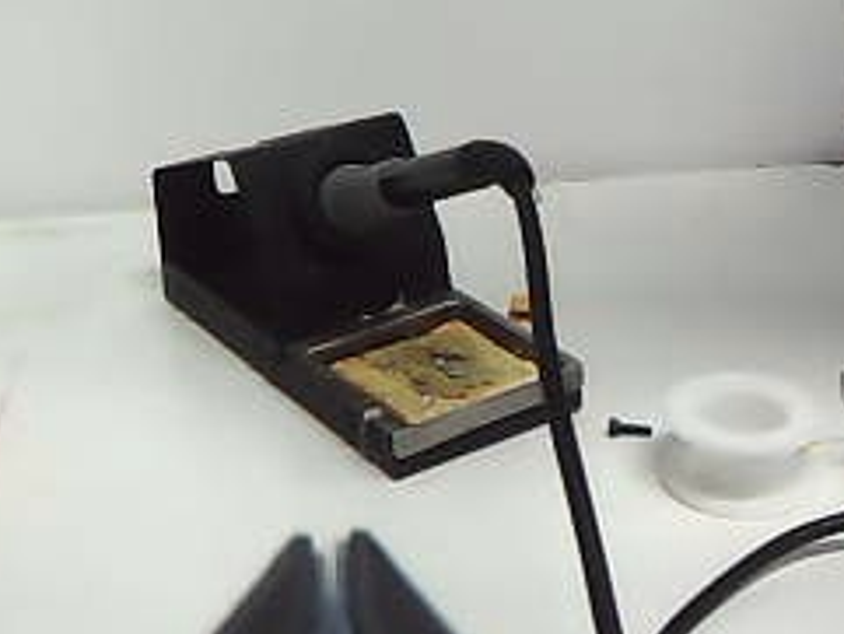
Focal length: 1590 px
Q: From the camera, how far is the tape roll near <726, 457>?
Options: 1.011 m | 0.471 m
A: 0.471 m
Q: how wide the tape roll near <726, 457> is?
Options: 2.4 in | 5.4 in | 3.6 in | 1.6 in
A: 1.6 in
